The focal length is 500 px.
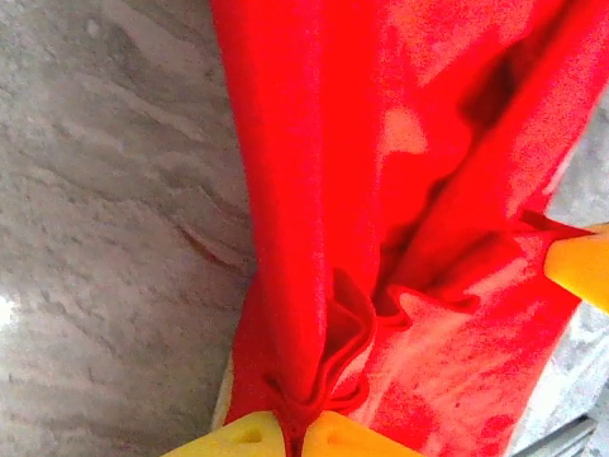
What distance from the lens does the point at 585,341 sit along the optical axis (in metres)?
0.443

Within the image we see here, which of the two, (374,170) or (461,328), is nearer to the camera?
(374,170)

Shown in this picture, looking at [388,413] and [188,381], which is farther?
[388,413]

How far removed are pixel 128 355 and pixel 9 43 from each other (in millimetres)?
78

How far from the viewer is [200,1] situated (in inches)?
4.28

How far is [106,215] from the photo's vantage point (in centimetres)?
11.1

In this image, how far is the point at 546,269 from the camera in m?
0.211

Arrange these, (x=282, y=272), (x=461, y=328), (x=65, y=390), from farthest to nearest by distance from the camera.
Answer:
(x=461, y=328) > (x=65, y=390) > (x=282, y=272)

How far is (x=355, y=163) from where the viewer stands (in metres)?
0.136

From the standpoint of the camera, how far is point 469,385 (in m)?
0.217

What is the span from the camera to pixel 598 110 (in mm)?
273

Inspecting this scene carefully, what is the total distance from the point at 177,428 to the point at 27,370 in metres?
0.055

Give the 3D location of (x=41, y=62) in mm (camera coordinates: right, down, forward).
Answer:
(-49, -31, 92)

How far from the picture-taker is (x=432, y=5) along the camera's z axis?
13.8cm

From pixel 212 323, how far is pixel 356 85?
0.077 metres

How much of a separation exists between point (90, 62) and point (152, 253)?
4.6cm

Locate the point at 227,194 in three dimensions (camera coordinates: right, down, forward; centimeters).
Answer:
(-2.0, -0.9, 13.1)

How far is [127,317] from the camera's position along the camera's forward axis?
0.404 ft

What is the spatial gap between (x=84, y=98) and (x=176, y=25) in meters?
0.025

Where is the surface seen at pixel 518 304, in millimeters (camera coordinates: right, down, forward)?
(90, 32, 210)

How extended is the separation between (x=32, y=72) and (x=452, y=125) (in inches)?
4.86

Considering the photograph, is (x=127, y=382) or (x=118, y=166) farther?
(x=127, y=382)

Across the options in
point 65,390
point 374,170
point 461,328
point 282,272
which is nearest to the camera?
point 282,272
